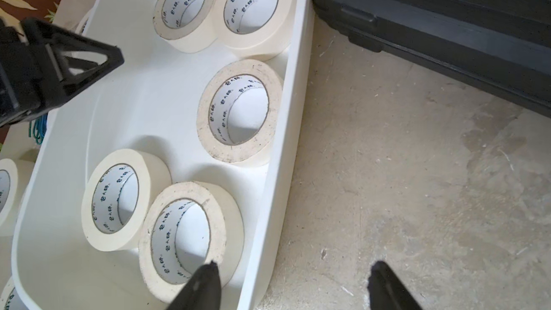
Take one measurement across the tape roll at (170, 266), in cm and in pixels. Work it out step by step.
Physical size ≈ 12.2 cm
Opposite edges: (139, 252), (242, 222)
Size in the image = √((242 − 139)² + (252 − 222)²) = 107 px
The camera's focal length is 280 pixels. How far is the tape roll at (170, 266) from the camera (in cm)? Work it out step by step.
Distance = focal length × physical size ÷ size in the image = 280 × 12.2 ÷ 107 = 31.9 cm
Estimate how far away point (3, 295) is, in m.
0.392
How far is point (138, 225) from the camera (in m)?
0.332
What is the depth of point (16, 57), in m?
0.211
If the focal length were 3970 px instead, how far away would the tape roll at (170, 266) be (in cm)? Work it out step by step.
Distance = focal length × physical size ÷ size in the image = 3970 × 12.2 ÷ 107 = 452.7 cm
